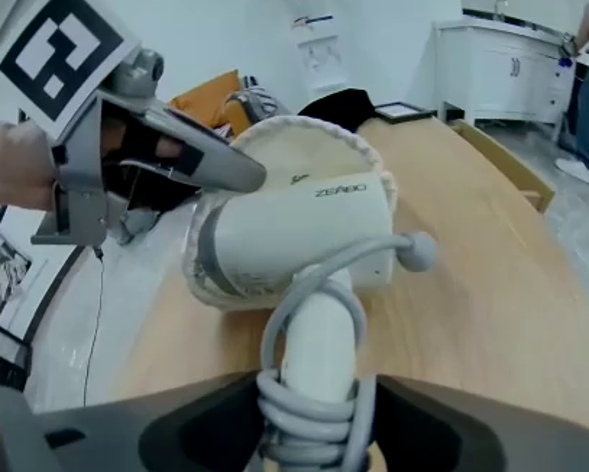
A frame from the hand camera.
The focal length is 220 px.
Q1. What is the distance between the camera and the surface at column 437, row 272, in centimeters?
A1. 16.4 cm

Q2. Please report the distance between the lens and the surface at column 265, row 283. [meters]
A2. 0.126 m

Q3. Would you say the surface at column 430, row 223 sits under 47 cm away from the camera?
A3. yes

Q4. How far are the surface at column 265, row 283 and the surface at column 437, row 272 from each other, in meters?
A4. 0.147 m

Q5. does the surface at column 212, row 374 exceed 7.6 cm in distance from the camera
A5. yes

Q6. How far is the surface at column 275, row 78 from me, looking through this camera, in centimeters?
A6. 151.3 cm

